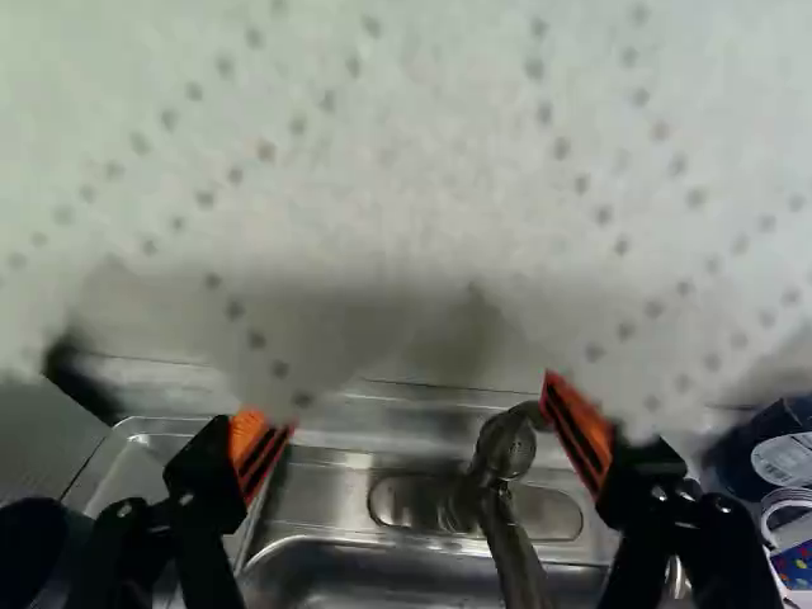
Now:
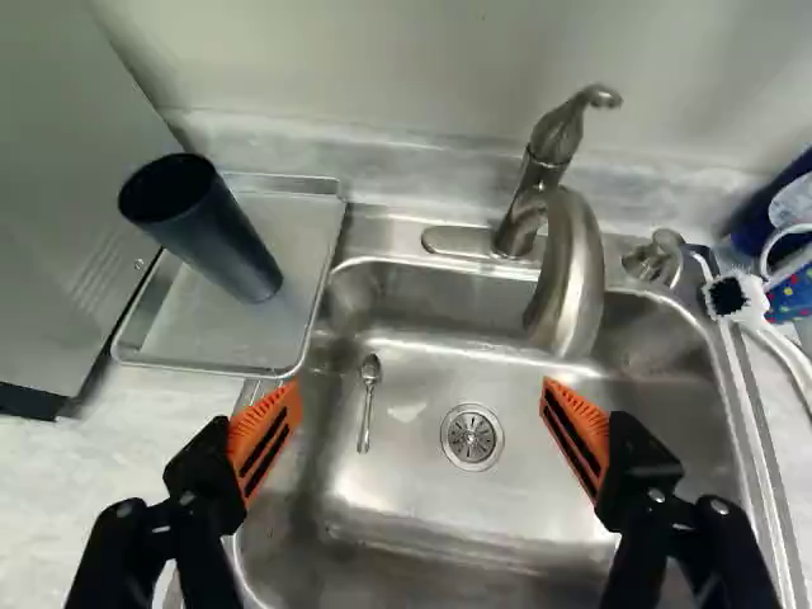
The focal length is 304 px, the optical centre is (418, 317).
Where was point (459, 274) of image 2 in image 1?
[413, 551]
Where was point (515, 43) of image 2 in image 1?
[455, 326]
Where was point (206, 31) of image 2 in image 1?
[121, 304]
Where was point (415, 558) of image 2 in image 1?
out of view
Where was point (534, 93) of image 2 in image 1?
[481, 357]
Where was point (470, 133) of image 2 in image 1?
[418, 381]
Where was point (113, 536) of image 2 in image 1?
on the gripper
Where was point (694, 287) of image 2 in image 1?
hidden
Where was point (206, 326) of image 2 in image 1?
out of view
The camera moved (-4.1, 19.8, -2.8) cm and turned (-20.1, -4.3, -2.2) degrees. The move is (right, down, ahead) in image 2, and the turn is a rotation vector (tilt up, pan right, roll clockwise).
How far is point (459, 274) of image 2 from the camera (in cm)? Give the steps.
Same point in image 1: (413, 551)
Lens distortion: small
With the camera's turn undone = (413, 551) rotated by (20.1, 4.3, 2.2) degrees = (429, 413)
Parallax in y = 413 - 274 = 139 px
Pixels from centre = 413 - 317 = 96 px
Depth = (focal length * move down - pixels from centre * move ahead) / parallax = (304 * 19.8 - 96 * (-2.8)) / 139 = (6019.2 - (-268.8)) / 139 = 6288 / 139 = 45.2 cm
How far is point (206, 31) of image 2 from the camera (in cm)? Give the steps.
Same point in image 1: (121, 304)
Lens distortion: too large to triangulate
Depth by eye ~ 34.5 cm
